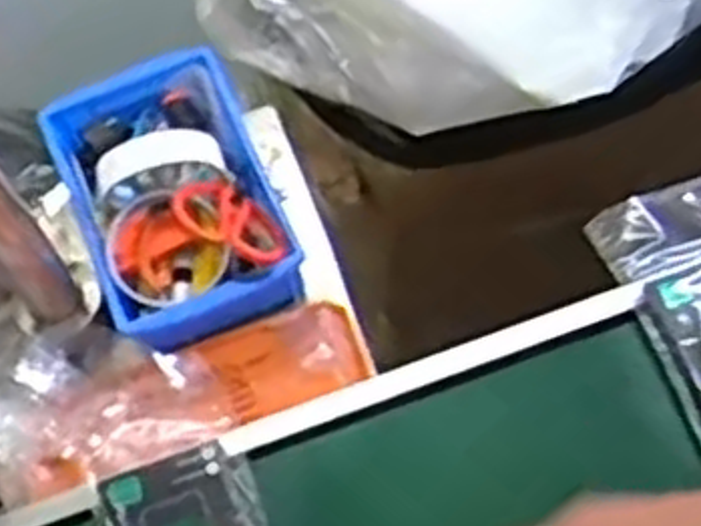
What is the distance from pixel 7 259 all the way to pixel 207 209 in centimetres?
14.8

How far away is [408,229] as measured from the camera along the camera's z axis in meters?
1.211

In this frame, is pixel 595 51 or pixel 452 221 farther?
pixel 452 221

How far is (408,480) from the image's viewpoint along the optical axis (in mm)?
770

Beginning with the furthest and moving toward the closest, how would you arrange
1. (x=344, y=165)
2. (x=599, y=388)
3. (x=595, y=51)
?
(x=344, y=165)
(x=595, y=51)
(x=599, y=388)

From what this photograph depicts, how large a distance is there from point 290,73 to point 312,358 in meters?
0.367

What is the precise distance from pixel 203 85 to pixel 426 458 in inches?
12.84

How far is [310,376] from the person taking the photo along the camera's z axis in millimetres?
868

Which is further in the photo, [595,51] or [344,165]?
[344,165]

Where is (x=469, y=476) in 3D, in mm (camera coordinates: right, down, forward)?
(71, 128, 765)

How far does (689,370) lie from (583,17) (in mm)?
434

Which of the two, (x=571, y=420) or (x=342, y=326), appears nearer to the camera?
(x=571, y=420)

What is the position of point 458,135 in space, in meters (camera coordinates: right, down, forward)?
(0.096, -0.113, 1.128)

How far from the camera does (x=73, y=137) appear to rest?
0.927 metres

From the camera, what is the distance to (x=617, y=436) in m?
0.745

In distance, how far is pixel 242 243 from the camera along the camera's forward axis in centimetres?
83.8

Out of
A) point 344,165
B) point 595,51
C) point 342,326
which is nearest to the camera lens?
point 342,326

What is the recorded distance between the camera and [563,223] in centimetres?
119.9

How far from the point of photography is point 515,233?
3.997 feet

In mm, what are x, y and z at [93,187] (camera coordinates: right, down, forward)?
(-182, -53, 922)

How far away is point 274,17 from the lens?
1129 millimetres

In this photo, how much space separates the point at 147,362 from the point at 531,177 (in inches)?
17.29

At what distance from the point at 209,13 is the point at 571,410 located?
569 mm
